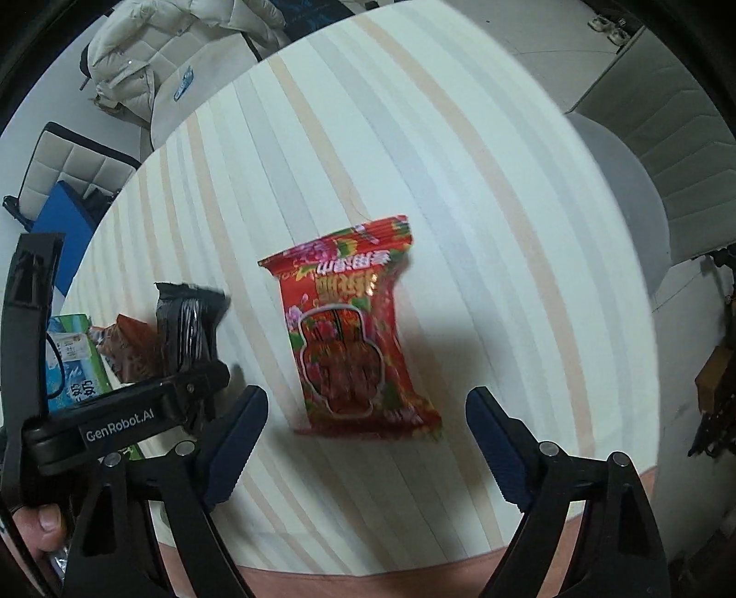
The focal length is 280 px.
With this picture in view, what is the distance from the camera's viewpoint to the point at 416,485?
169 mm

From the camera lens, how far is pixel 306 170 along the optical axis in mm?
168

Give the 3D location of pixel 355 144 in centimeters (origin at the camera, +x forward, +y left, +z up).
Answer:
(15.9, 0.6, 10.7)

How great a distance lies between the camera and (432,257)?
0.156 meters

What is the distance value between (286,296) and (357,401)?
0.069m

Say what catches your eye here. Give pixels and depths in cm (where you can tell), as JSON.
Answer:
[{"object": "black bag", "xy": [188, 326], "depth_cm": 17.2}, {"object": "red bag", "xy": [354, 331], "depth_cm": 14.1}, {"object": "striped table", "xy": [414, 137], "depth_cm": 15.1}, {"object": "grey chair", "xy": [663, 152]}]

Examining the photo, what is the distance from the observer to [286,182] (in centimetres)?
17.1

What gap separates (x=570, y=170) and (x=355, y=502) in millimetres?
278

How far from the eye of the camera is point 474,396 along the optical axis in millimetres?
98

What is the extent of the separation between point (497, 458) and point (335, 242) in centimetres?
12.5

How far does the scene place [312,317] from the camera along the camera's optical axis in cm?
14.7

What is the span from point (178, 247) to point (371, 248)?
17.0 centimetres

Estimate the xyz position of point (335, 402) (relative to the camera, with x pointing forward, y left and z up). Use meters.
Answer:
(0.151, 0.017, -0.050)

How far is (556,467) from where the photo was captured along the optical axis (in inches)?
2.25

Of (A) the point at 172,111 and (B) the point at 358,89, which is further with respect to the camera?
(A) the point at 172,111

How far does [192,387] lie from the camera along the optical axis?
156 mm

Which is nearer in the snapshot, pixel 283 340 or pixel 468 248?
pixel 468 248

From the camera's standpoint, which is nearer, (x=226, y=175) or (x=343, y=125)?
(x=343, y=125)
